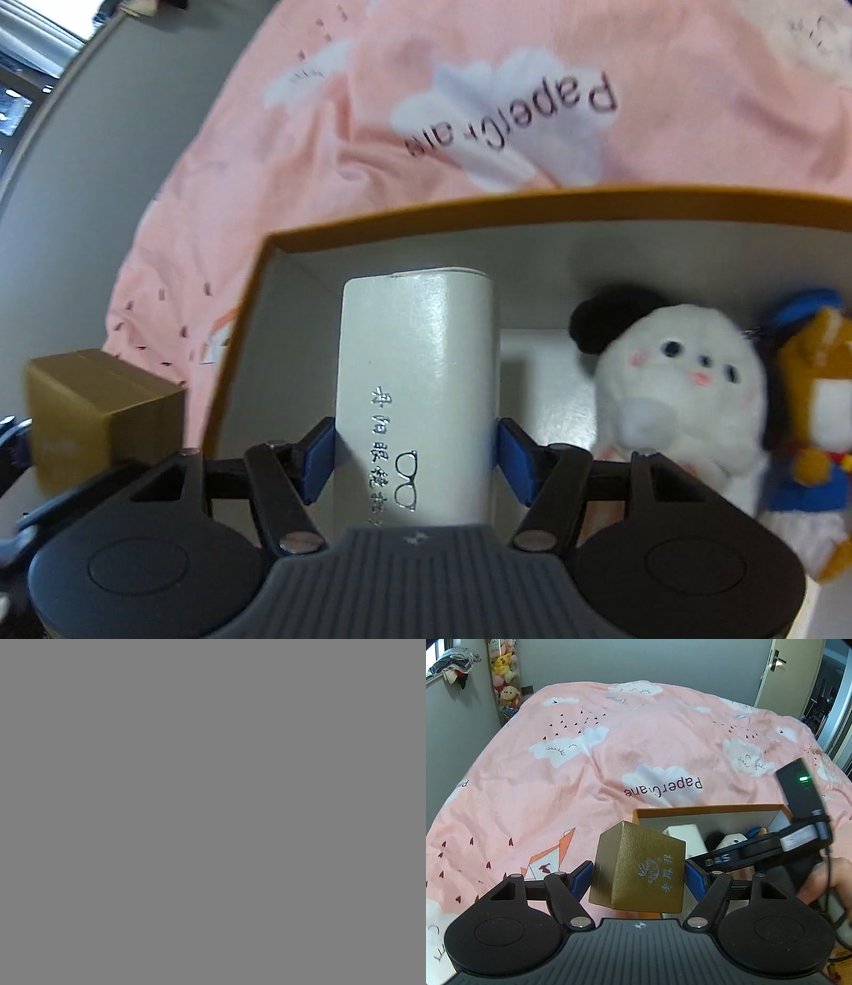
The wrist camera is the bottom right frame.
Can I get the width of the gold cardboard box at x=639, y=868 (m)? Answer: Approximately 0.060 m.
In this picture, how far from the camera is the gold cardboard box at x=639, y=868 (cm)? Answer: It's 11.6 cm away.
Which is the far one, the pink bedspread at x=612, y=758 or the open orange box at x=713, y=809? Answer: The pink bedspread is deeper.
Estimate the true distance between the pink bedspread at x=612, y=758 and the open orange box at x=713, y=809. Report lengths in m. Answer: My estimate is 0.227 m.
